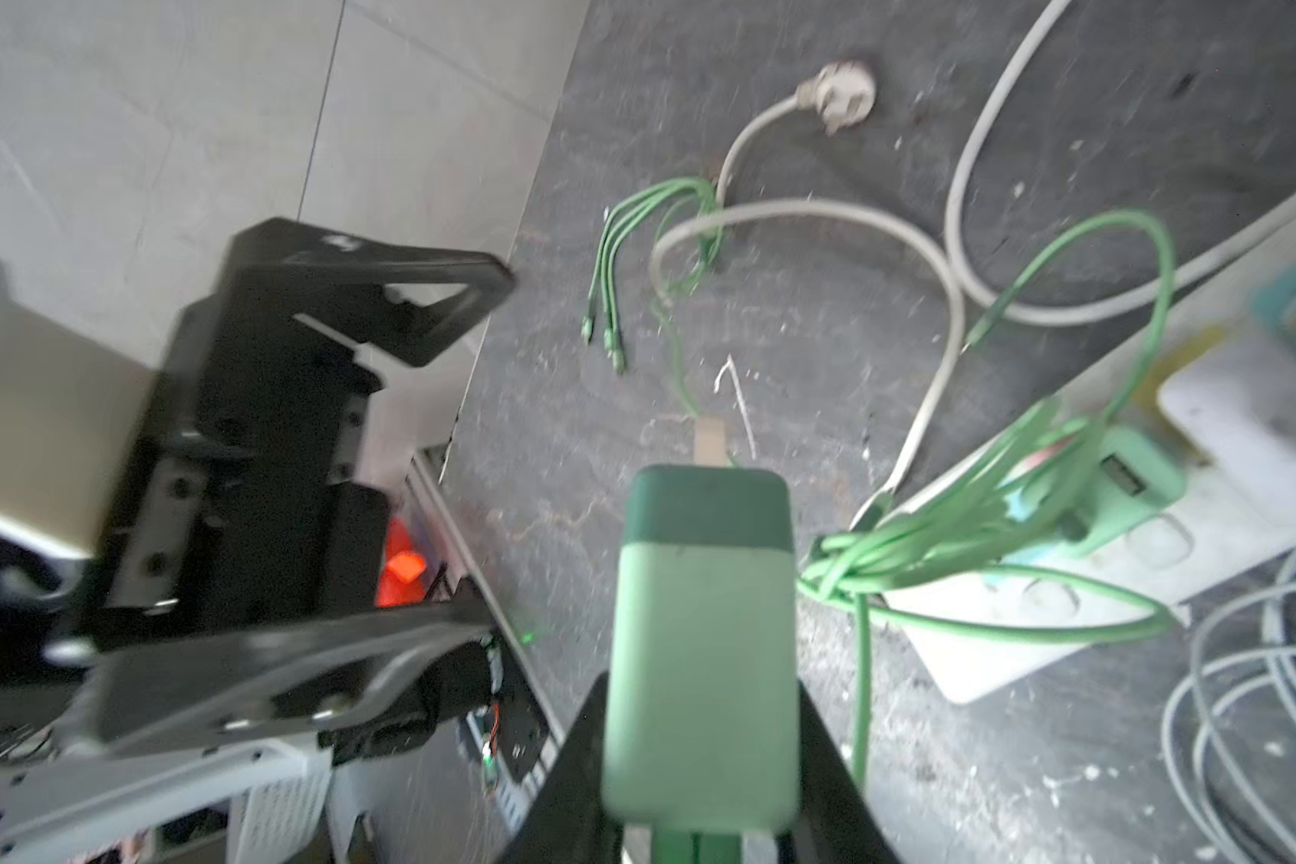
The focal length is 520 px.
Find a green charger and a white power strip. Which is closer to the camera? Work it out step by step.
Green charger: at (702, 753), depth ≈ 6.7 cm
White power strip: at (1213, 536), depth ≈ 17.7 cm
Compare the depths: 6.7 < 17.7
Answer: green charger
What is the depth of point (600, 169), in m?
0.481
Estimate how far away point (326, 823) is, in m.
0.799
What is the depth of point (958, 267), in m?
0.263
